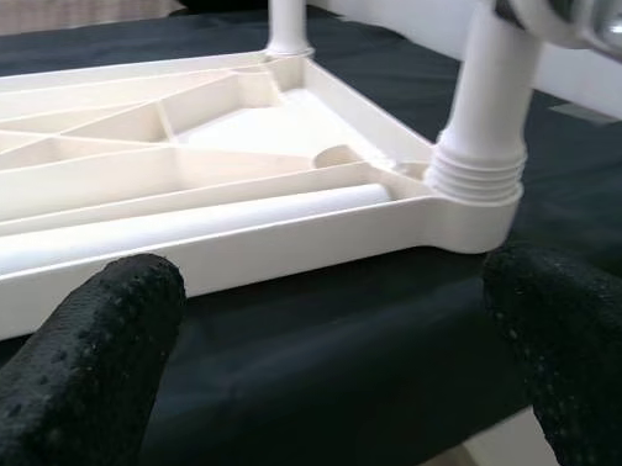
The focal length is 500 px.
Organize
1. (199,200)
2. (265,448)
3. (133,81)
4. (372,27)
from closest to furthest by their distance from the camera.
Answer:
(265,448) < (199,200) < (133,81) < (372,27)

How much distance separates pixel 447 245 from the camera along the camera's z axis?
276 millimetres

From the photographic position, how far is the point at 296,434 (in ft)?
0.754

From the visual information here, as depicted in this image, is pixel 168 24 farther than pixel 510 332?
Yes

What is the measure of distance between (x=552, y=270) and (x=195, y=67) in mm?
476

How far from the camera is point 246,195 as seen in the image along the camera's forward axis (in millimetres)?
292

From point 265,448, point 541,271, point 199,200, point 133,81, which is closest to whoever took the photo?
point 541,271

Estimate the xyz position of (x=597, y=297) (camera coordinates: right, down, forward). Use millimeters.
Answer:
(42, 9, 74)

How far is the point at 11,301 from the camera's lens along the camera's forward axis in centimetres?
20.7

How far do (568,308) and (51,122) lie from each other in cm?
42.1

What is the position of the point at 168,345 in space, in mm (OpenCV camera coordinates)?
(-26, 21, 93)

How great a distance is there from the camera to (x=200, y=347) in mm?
226

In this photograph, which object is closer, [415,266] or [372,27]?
[415,266]

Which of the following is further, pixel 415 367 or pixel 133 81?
pixel 133 81

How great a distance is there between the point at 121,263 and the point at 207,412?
0.137 metres

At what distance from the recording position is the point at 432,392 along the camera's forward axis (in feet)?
0.854

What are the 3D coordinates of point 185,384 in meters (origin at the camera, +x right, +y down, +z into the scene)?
(-0.052, 0.063, 0.211)

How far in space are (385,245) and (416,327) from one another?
0.048 metres

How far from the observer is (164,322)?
0.090m

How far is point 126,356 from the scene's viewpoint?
73 millimetres

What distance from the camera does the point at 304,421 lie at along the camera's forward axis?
0.229 meters

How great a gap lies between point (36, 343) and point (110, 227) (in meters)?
0.196

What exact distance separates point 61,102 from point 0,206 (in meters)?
0.174
